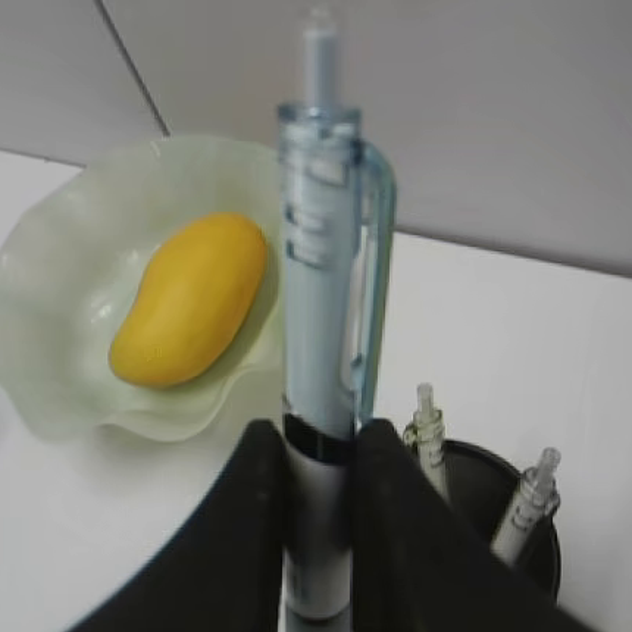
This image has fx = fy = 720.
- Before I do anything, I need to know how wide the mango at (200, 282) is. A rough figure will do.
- 62 millimeters
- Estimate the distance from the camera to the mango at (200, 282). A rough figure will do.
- 403 millimeters
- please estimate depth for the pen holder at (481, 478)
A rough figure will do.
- 268 millimeters
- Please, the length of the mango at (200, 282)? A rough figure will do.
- 112 millimeters
